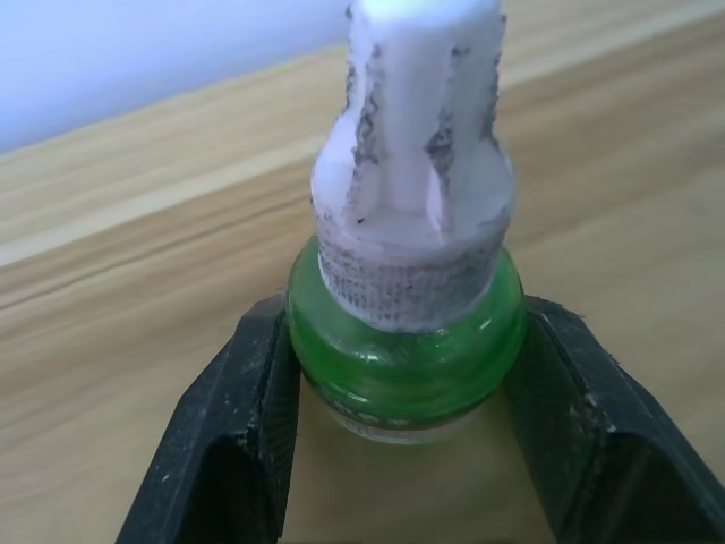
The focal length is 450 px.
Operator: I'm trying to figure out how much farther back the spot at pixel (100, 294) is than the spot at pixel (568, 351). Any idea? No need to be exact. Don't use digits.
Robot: Six centimetres
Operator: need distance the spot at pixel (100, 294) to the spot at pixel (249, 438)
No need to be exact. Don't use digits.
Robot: Nine centimetres
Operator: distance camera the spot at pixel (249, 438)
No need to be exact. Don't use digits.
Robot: Six centimetres
